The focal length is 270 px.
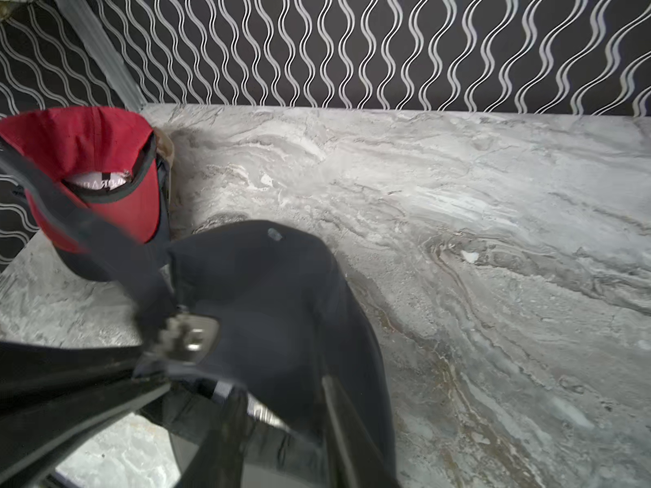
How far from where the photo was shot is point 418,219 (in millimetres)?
460

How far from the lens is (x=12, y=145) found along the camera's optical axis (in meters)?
0.301

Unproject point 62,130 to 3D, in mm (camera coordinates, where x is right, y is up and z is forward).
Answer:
(-403, 162, 362)

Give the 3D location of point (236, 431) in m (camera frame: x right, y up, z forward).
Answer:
(-0.024, -0.047, 0.071)

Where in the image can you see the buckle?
(191,335)

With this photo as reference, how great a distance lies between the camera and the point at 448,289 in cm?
39.8

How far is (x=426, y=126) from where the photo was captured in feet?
1.886

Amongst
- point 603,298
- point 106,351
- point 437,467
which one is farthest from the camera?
point 603,298

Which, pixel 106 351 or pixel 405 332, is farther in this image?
pixel 405 332

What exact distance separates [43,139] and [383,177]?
0.538 meters

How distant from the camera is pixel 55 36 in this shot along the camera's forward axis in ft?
1.755

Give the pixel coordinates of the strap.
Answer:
(77, 220)

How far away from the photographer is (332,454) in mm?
75

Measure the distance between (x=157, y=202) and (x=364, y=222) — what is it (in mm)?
340

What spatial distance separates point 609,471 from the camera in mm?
301

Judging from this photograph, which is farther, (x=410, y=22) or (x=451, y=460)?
(x=410, y=22)

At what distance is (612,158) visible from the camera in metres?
0.501

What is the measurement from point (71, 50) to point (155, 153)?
0.494 meters

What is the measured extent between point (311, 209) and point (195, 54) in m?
0.479
